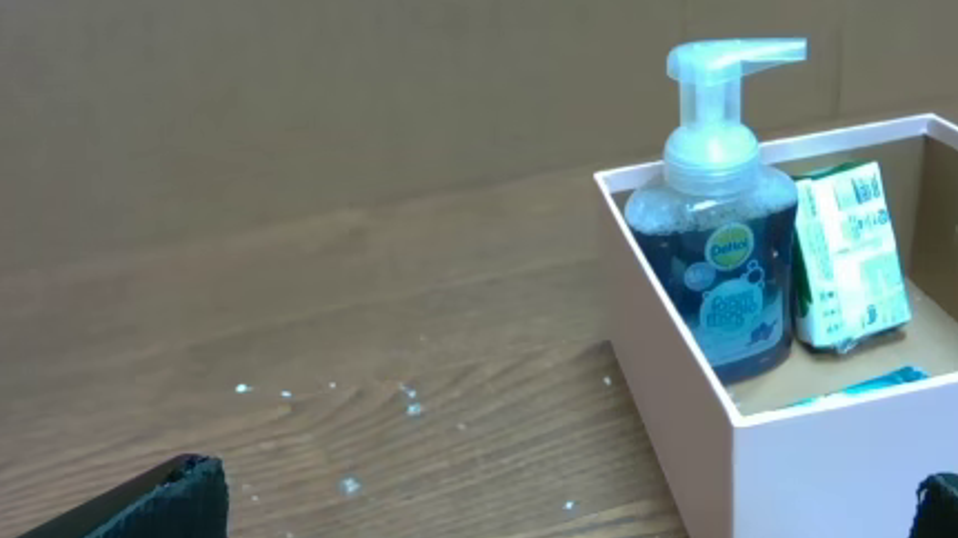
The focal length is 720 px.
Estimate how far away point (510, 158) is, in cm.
62.2
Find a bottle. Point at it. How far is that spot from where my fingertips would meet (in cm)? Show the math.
Where the fingertips would meet: at (558, 500), depth ≈ 9.5 cm
Bottle: at (712, 212), depth ≈ 31.5 cm
Forward = object depth - fingertip depth = 31.5 - 9.5 = 22.0 cm
Right of the fingertips ≈ 6.5 cm
Down from the fingertips ≈ -4.8 cm
Distance = sqrt(forward^2 + right^2 + down^2) = sqrt(22.0^2 + 6.5^2 + (-4.8)^2) = 23.4 cm
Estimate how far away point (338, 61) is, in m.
0.557
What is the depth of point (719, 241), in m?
0.319
